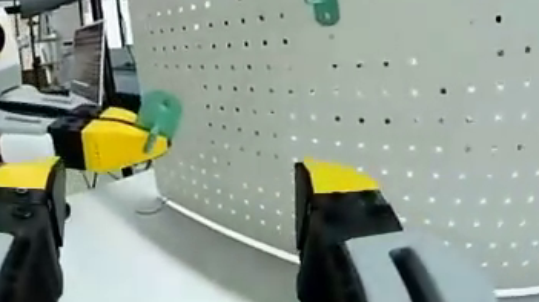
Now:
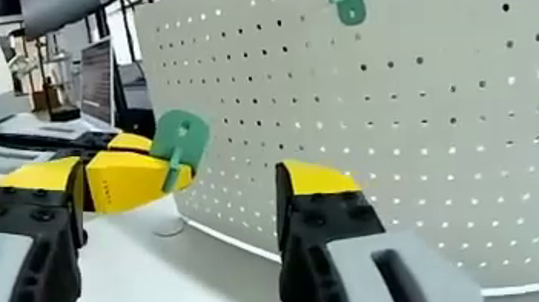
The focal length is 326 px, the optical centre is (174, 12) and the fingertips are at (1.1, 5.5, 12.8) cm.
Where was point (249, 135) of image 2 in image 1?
[228, 121]
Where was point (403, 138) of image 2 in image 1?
[374, 135]
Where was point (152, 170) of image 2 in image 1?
[136, 137]
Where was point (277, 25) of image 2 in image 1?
[258, 20]
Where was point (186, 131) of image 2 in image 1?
[166, 108]
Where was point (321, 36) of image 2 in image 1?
[298, 33]
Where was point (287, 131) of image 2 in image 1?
[264, 119]
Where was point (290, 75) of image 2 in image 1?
[269, 68]
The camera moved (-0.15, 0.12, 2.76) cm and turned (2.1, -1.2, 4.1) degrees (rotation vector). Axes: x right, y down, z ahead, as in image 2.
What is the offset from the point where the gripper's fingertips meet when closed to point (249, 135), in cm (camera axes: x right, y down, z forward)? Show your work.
In image 1: (228, 121)
Lens distortion: small
With the camera's turn undone = (228, 121) rotated by (-2.1, 1.2, -4.1) degrees = (244, 130)
Disparity in x = 244 - 249 = -5 px, too small to triangulate
Depth ≈ 34.3 cm
Right of the camera ≈ 8.5 cm
Down from the camera ≈ 14.0 cm
From the fingertips = (right, down, depth) - fingertips = (8.5, 14.0, 34.3) - (1.1, 5.5, 12.8) = (7.4, 8.5, 21.5) cm
Between the fingers? no
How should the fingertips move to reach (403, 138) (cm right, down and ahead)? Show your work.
In image 1: (374, 135)
Lens distortion: too large to triangulate
Depth ≈ 20.3 cm
Right of the camera ≈ 18.7 cm
Down from the camera ≈ 10.4 cm
From the fingertips = (right, down, depth) - fingertips = (18.7, 10.4, 20.3) - (1.1, 5.5, 12.8) = (17.6, 4.9, 7.5) cm
Between the fingers? no
